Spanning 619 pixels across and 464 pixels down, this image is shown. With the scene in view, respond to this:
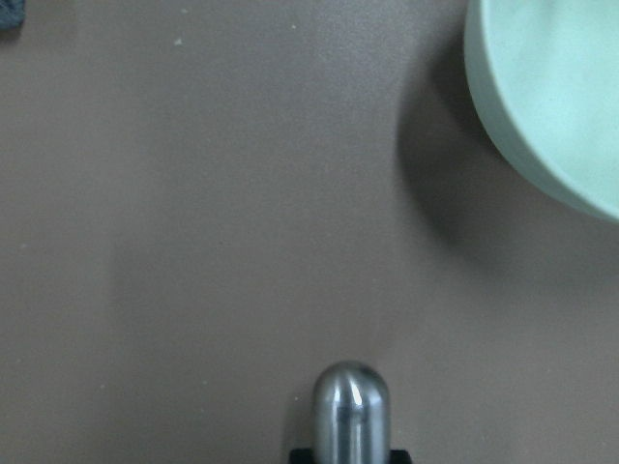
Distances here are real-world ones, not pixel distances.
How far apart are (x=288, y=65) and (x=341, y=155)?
0.04 m

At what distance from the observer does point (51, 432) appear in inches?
6.99

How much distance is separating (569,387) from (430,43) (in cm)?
15.8

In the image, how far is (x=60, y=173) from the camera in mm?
178

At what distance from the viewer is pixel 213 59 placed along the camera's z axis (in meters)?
0.18

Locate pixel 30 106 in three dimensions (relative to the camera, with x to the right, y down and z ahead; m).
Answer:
(-0.112, -0.049, 0.177)

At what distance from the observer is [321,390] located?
5.73 inches

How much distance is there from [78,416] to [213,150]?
0.392 feet

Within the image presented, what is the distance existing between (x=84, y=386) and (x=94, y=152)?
0.09 m

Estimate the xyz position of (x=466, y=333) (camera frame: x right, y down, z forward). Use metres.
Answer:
(0.066, 0.043, 0.188)

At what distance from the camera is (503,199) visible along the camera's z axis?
0.19 metres

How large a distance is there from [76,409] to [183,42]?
15.4 centimetres

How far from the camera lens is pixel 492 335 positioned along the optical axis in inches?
7.45

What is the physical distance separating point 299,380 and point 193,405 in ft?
0.14

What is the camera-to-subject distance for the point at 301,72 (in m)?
0.18

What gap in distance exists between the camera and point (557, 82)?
18.7 centimetres

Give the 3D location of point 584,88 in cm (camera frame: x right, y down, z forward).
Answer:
(11.5, -6.0, 18.7)

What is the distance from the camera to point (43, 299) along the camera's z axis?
177 millimetres
